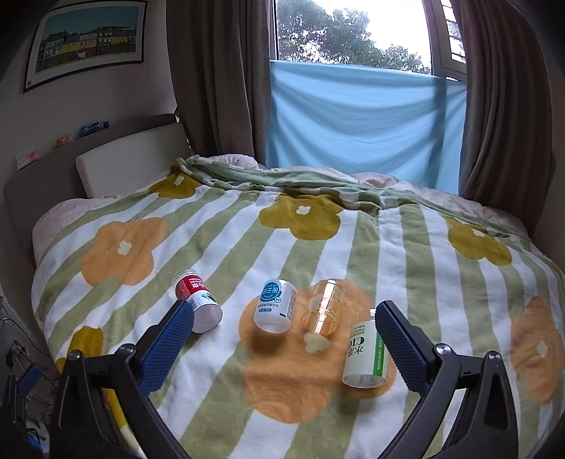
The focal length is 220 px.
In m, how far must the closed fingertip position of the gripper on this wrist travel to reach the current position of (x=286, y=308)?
0.217

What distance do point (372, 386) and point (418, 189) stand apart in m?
0.825

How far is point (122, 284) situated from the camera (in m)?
0.409

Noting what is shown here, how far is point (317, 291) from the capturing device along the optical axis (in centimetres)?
35.8

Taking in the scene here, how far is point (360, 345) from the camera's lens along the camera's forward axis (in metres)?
0.253

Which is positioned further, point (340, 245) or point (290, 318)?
point (340, 245)

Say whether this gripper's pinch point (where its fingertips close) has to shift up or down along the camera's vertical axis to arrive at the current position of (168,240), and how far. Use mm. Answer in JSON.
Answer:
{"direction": "up", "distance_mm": 38}

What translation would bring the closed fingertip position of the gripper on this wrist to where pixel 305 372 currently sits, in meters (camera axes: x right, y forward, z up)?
(0.033, 0.152, -0.159)

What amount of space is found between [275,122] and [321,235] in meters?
0.868

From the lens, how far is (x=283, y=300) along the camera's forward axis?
340 mm

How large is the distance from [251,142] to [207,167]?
0.332 metres

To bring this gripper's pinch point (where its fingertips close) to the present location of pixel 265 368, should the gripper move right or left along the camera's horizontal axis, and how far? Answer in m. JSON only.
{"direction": "left", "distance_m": 0.029}

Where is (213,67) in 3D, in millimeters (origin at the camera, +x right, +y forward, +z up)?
(-362, 817, 907)

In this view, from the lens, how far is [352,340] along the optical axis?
0.273 metres

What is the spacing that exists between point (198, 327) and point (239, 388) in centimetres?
12.5

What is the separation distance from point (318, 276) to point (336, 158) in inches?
33.52

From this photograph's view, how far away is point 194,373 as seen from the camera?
10.68 inches

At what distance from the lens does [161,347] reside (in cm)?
7.4

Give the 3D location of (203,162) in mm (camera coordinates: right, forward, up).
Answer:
(-337, 835, 335)

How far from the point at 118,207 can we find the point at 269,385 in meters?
0.746

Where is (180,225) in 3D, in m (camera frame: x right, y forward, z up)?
(-0.311, 0.609, 0.050)

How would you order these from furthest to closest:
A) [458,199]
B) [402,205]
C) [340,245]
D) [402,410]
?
1. [458,199]
2. [402,205]
3. [340,245]
4. [402,410]

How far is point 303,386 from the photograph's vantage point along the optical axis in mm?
263

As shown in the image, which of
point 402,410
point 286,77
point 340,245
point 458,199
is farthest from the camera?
point 286,77

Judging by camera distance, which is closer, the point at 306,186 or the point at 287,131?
the point at 306,186

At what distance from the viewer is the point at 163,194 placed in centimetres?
73.3
